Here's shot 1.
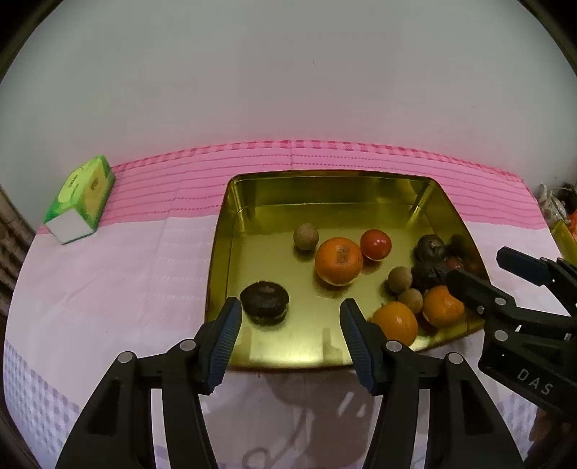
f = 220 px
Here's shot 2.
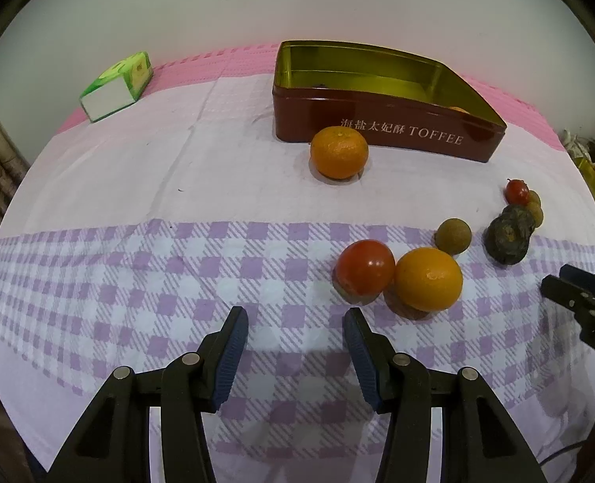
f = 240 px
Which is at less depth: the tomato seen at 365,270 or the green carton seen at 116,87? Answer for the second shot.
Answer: tomato
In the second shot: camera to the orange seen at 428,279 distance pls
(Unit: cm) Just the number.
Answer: 9.9
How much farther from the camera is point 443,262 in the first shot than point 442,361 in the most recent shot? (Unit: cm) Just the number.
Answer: 5.6
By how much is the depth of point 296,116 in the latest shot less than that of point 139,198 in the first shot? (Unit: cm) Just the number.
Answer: 9.6
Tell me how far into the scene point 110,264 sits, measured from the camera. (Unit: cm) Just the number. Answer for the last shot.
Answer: 13.2
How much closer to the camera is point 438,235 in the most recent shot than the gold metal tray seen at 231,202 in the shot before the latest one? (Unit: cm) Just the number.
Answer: 6.7
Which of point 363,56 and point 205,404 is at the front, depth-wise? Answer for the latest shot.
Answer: point 205,404
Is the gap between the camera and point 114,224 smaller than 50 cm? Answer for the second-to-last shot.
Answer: yes
